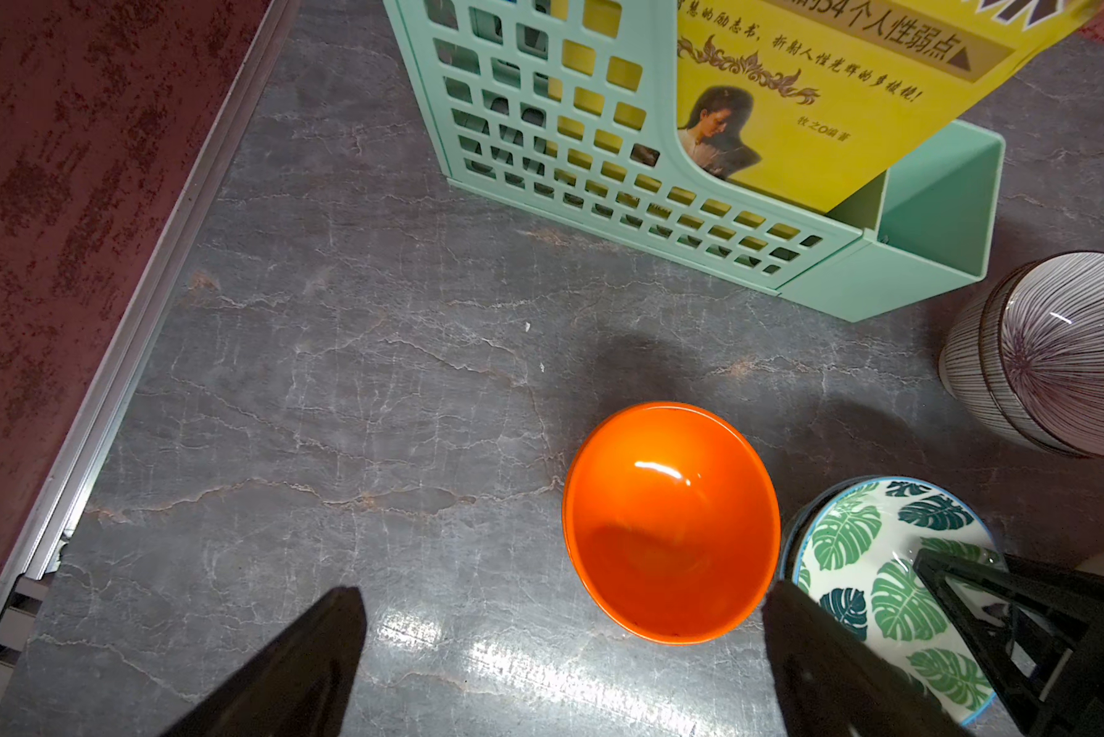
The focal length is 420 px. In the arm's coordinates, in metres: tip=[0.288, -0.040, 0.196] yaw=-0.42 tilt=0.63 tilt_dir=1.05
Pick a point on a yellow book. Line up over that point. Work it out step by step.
Yellow book: pixel (814, 86)
Where the gripper would land: (543, 494)
Offset right in the picture ≈ 0.110 m
Offset up in the picture ≈ 0.168 m
Picture right, in the arm's axes = (cos(yaw), sin(yaw)) = (cos(-0.42), sin(-0.42)) = (0.913, -0.408)
Picture up, in the arm's axes = (-sin(yaw), cos(yaw)) = (0.408, 0.913)
Move = offset right · picture right + offset up · picture up = 0.110 · (0.913, -0.408) + 0.168 · (0.408, 0.913) = (0.169, 0.109) m
Goal = tip + move = (0.288, -0.040) + (0.169, 0.109) = (0.457, 0.069) m
Distance to move = √(0.169² + 0.109²) = 0.201 m
Already lined up (within 0.02 m)? 0.201 ≥ 0.02, so no
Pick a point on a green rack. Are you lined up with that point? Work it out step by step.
Green rack: pixel (551, 137)
Where the gripper would land: (543, 494)
Offset right in the picture ≈ 0.002 m
Offset up in the picture ≈ 0.186 m
Picture right, in the arm's axes = (cos(yaw), sin(yaw)) = (cos(-0.42), sin(-0.42)) = (0.913, -0.408)
Picture up, in the arm's axes = (-sin(yaw), cos(yaw)) = (0.408, 0.913)
Move = offset right · picture right + offset up · picture up = 0.002 · (0.913, -0.408) + 0.186 · (0.408, 0.913) = (0.078, 0.169) m
Goal = tip + move = (0.288, -0.040) + (0.078, 0.169) = (0.366, 0.129) m
Distance to move = √(0.078² + 0.169²) = 0.186 m
Lined up (within 0.02 m)? 0.186 ≥ 0.02, so no
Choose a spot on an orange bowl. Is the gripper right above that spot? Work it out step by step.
Orange bowl: pixel (671, 511)
Where the gripper would land: (543, 494)
Offset right in the picture ≈ 0.077 m
Offset up in the picture ≈ -0.007 m
Picture right, in the arm's axes = (cos(yaw), sin(yaw)) = (cos(-0.42), sin(-0.42)) = (0.913, -0.408)
Picture up, in the arm's axes = (-sin(yaw), cos(yaw)) = (0.408, 0.913)
Move = offset right · picture right + offset up · picture up = 0.077 · (0.913, -0.408) + (-0.007) · (0.408, 0.913) = (0.067, -0.038) m
Goal = tip + move = (0.288, -0.040) + (0.067, -0.038) = (0.355, -0.078) m
Distance to move = √(0.067² + (-0.038)²) = 0.077 m
Lined up (within 0.02 m)? 0.077 ≥ 0.02, so no
